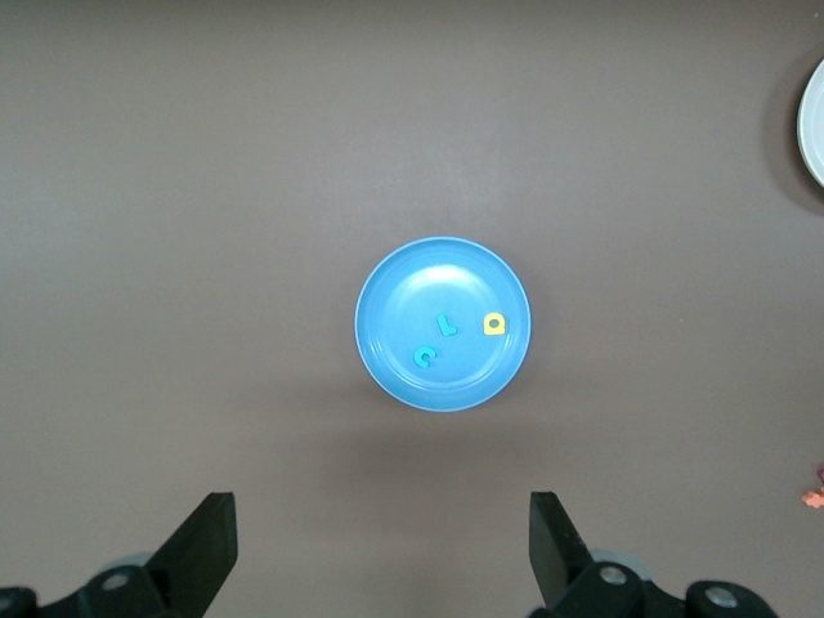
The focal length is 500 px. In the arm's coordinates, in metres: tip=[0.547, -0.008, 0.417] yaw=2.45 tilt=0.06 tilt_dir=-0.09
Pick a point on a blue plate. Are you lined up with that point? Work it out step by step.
Blue plate: at (442, 314)
Going straight down, the gripper lands at: (426, 323)
Gap right in the picture ≈ 0.018 m
Gap up in the picture ≈ 0.010 m
Picture right, in the arm's axes = (cos(yaw), sin(yaw)) = (cos(2.45), sin(2.45)) = (-0.770, 0.638)
Picture up, in the arm's axes = (-sin(yaw), cos(yaw)) = (-0.638, -0.770)
Move = gap right · picture right + gap up · picture up = 0.018 · (-0.770, 0.638) + 0.010 · (-0.638, -0.770) = (-0.020, 0.004) m
Target = tip + move = (0.547, -0.008) + (-0.020, 0.004) = (0.527, -0.004) m
Distance to move = √((-0.020)² + 0.004²) = 0.02040 m
Lined up (within 0.02 m)? 0.02040 ≥ 0.02, so no
